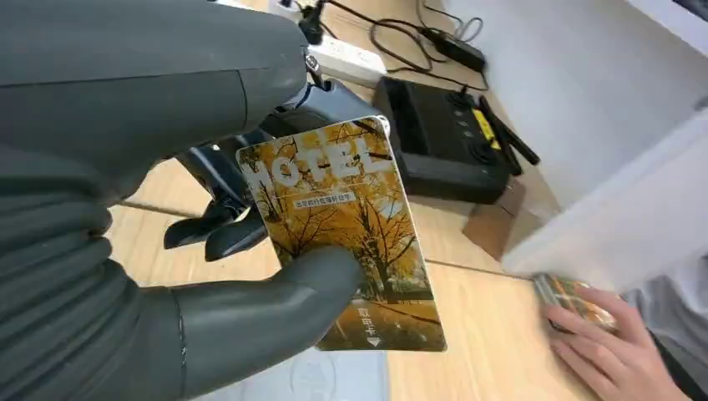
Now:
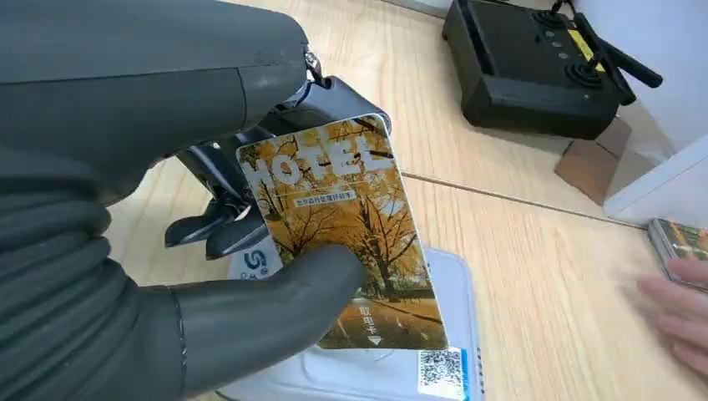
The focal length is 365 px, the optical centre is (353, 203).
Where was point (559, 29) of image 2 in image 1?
[466, 109]
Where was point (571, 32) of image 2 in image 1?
[475, 112]
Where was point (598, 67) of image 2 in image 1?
[494, 144]
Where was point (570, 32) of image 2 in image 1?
[474, 112]
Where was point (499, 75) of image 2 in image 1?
[416, 151]
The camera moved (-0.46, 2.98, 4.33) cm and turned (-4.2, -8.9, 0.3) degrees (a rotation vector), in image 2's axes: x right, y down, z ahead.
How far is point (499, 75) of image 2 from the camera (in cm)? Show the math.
Match in image 1: (416, 151)
Lens distortion: small
With the camera's turn undone = (416, 151) rotated by (4.2, 8.9, -0.3) degrees = (477, 120)
Parallax in y = 120 − 75 = 45 px
Pixels from centre = 120 − 203 = -83 px
Depth = (focal length × move down − pixels from centre × move ahead) / parallax = (365 × 2.98 − (-83) × 4.33) / 45 = (1087.7 − (-359.39)) / 45 = 1447.09 / 45 = 32.2 cm
